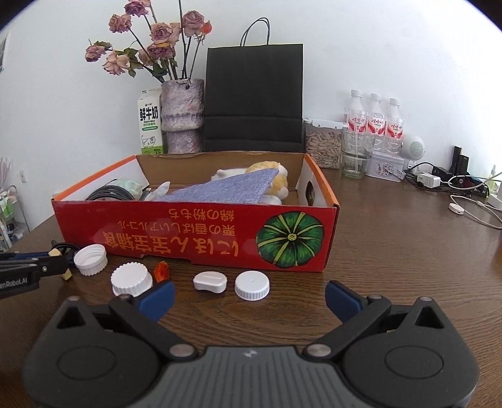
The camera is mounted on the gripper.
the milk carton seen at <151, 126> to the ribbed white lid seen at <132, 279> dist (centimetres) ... 58
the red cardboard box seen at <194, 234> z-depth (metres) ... 0.21
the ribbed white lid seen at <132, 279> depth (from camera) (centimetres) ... 19
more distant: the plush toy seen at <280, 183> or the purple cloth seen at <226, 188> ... plush toy
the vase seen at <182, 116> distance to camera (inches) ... 22
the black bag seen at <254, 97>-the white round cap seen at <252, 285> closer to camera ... white round cap
